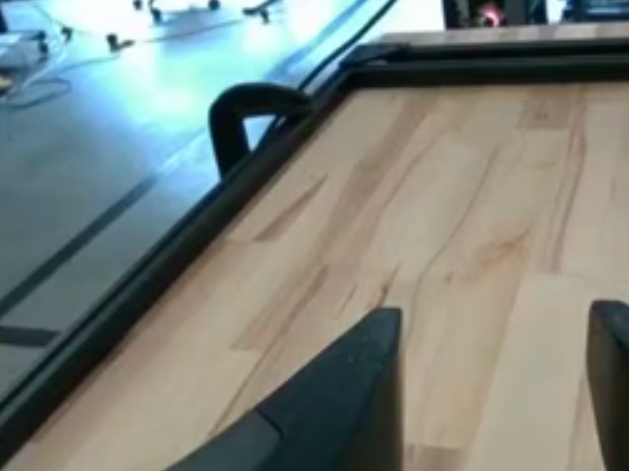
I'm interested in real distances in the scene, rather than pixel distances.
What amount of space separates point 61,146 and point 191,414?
9.964ft

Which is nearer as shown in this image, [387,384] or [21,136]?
[387,384]

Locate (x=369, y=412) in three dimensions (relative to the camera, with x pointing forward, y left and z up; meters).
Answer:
(0.076, -0.005, -0.016)

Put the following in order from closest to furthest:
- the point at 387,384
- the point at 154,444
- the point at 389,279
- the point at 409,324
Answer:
1. the point at 387,384
2. the point at 154,444
3. the point at 409,324
4. the point at 389,279

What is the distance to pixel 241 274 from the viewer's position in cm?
54.9

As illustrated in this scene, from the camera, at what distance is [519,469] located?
1.159 ft

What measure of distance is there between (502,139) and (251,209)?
8.36 inches

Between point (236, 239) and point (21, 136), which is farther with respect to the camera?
point (21, 136)

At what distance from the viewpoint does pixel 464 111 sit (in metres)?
0.72

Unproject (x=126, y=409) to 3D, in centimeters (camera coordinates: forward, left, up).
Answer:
(44.8, 9.7, -9.1)

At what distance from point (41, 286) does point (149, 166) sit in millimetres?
762

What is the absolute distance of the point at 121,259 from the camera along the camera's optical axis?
7.858 feet

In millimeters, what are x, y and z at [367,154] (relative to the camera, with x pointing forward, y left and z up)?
(681, -45, 69)

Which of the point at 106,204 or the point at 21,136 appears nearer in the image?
the point at 106,204

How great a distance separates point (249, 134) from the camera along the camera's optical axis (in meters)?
0.76

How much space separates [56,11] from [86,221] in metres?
2.93

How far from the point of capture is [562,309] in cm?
44.7

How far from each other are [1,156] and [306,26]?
1684mm

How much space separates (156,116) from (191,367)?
3.05m

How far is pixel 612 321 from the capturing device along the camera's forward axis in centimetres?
9.6

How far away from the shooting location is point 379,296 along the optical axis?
49.3cm

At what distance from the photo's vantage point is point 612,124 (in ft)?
2.11

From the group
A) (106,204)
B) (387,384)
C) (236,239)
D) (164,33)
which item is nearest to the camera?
(387,384)
